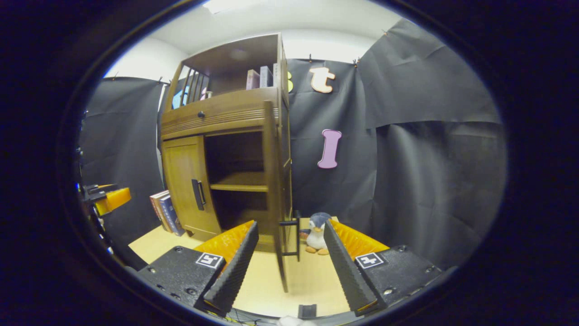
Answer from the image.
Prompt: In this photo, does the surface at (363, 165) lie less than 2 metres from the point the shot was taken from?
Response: yes

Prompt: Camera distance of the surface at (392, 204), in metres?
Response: 0.659

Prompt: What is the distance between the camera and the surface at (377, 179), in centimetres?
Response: 89.6

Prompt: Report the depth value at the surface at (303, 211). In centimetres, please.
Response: 107.0

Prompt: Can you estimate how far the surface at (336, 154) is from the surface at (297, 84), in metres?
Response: 0.650

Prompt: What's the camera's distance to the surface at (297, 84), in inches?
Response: 35.7

